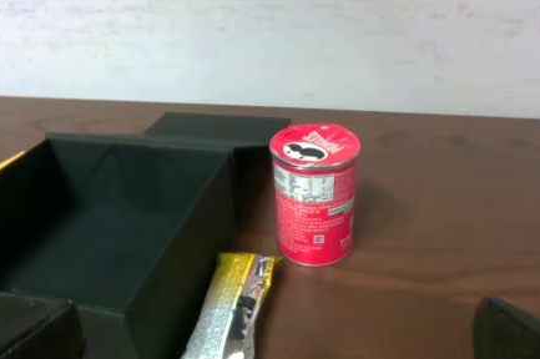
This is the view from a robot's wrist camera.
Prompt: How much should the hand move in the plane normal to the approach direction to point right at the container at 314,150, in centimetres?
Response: It's 3.3 centimetres right and 3.7 centimetres down.

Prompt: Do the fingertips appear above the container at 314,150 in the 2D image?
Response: No.

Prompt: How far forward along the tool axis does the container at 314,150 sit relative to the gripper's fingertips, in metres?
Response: Still 0.223 metres.

